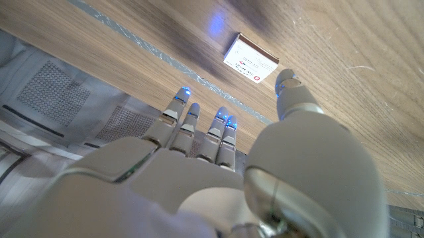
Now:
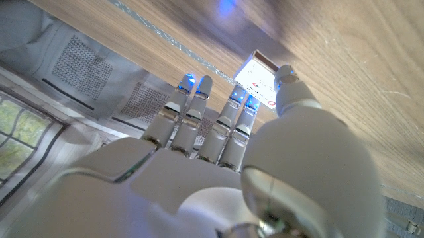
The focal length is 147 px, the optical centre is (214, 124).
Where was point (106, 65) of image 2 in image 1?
[82, 89]
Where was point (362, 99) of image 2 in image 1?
[334, 81]
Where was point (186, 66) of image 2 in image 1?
[167, 78]
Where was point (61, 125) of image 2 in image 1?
[18, 156]
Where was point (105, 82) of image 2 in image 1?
[79, 107]
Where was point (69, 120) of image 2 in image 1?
[30, 150]
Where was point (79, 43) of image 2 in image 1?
[53, 68]
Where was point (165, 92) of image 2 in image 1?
[147, 114]
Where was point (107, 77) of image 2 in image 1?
[83, 102]
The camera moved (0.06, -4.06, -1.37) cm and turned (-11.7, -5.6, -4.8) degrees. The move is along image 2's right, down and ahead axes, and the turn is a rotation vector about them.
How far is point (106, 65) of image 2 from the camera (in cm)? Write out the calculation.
In image 1: (82, 89)
Lens distortion: small, but non-square pixels can throw off triangulation
Depth by eye ≈ 41.0 cm
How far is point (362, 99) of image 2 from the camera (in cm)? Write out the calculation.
In image 1: (334, 81)
Lens distortion: small
With the camera's turn undone = (334, 81) rotated by (11.7, 5.6, 4.8) degrees = (377, 53)
Disparity in y = 53 - 99 = -46 px
Pixels from centre = 53 - 124 = -71 px
Depth = (focal length · move down - pixels from centre · move ahead) / disparity = (147 · (-4.06) - (-71) · (-1.37)) / (-46) = (-596.82 - 97.27) / (-46) = -694.09 / (-46) = 15.1 cm
